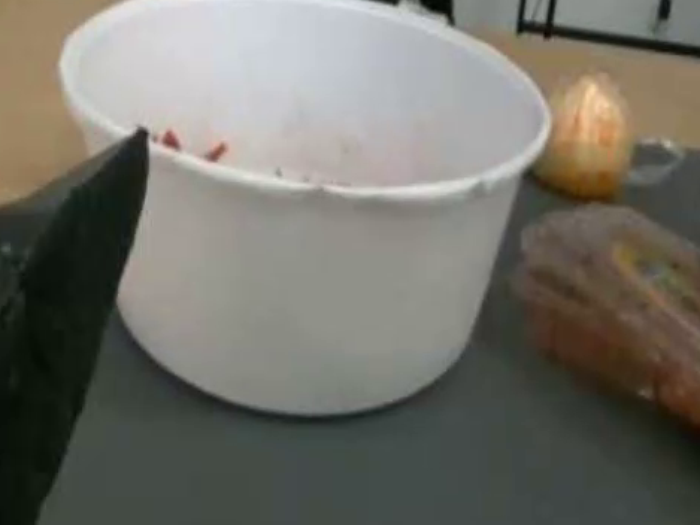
The estimated depth of the white bowl at <311, 233> from the camera is 26.4 cm.
Measured from the camera, the spot at pixel <496, 319> is 38.7 cm away.
Of the spot at pixel <312, 385> and the spot at pixel <438, 176>, the camera is closer to the spot at pixel <312, 385>.
Behind the spot at pixel <36, 481>, at a greater camera distance, sits the spot at pixel <281, 492>, by 19.2 cm.
From the viewpoint of this photo, the spot at pixel <172, 302> is 29.8 cm away.
Between the spot at pixel <496, 319> and the white bowl at <311, 233>, the distance is 15.6 cm.
Relative to the camera, the spot at pixel <402, 436> sits at a depth of 31.5 cm.
